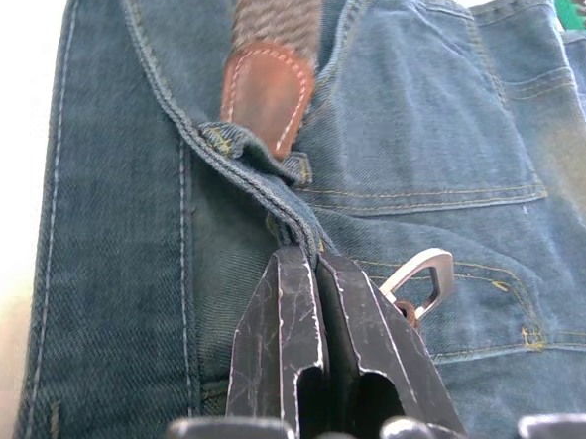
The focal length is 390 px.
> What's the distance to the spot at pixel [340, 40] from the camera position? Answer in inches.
7.6 in
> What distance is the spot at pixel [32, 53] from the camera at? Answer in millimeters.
124 mm
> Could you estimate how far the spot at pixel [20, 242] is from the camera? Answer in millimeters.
106 mm
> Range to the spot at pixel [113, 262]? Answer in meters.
0.113 m
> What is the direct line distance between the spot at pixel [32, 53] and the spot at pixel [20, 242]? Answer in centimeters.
6.5 cm
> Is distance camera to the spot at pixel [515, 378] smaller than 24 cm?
yep
